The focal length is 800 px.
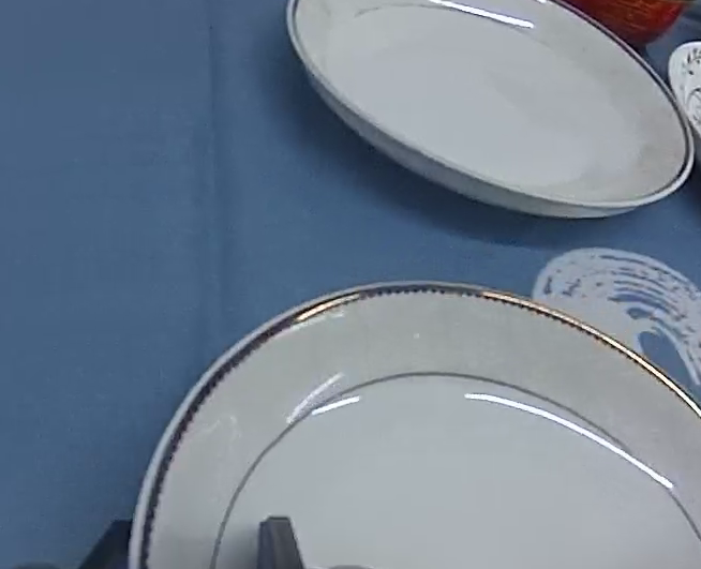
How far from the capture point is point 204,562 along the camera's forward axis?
15.1cm

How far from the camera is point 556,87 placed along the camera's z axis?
1.178 feet

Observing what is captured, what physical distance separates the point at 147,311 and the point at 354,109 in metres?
0.101

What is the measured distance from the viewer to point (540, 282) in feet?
0.919

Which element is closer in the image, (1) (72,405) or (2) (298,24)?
(1) (72,405)

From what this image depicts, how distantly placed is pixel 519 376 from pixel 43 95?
0.201 m

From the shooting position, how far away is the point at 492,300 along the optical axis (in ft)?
0.697

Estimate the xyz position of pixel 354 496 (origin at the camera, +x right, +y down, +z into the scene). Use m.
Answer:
(0.001, 0.049, 0.182)

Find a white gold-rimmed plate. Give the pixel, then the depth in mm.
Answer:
(479,478), 197 mm

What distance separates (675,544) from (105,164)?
0.217m

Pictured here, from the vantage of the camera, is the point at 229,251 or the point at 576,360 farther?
the point at 229,251

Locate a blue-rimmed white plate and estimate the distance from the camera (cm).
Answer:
[485, 79], 34.6 cm

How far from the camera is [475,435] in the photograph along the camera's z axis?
204 millimetres

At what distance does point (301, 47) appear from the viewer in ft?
0.943

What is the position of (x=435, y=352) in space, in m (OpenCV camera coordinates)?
(0.022, 0.017, 0.209)

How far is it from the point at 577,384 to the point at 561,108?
17.3cm

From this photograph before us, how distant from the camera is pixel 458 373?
0.211 m

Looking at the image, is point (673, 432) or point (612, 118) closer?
point (673, 432)

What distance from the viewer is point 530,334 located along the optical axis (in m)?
0.214
